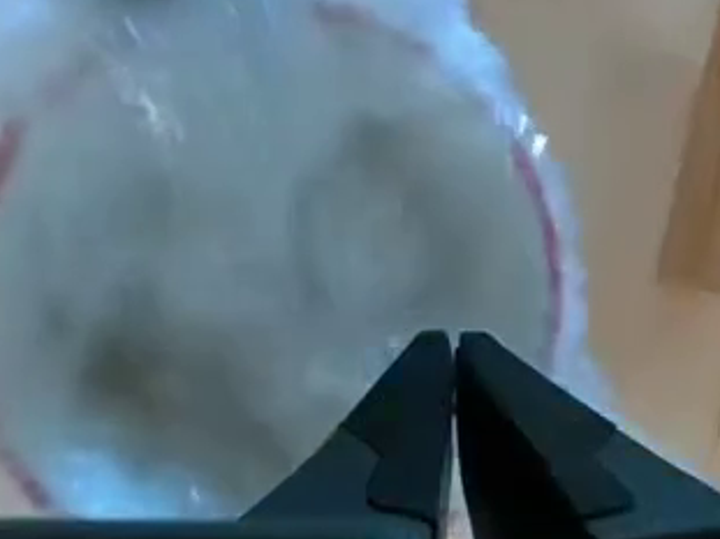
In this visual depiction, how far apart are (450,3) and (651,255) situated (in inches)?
3.78

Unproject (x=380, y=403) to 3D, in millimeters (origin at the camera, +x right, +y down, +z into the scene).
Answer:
(2, 14, 80)

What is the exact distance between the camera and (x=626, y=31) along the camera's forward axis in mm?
209

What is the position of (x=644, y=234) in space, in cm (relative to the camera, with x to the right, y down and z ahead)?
(8.6, -1.0, 22.0)

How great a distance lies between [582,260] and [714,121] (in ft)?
0.20

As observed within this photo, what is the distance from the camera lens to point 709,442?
23.7 cm

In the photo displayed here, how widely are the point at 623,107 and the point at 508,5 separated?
0.05 m

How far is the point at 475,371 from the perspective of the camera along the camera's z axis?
9.0 centimetres

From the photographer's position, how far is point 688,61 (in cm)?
21.4

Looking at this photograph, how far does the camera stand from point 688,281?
0.23 meters

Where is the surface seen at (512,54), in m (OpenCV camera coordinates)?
(0.042, -0.059, 0.203)

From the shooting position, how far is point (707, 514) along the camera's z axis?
5.9 cm

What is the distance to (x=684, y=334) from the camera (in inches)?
9.00

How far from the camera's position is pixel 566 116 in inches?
8.22

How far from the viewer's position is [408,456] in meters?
0.07

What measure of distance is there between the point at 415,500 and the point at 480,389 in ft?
0.09
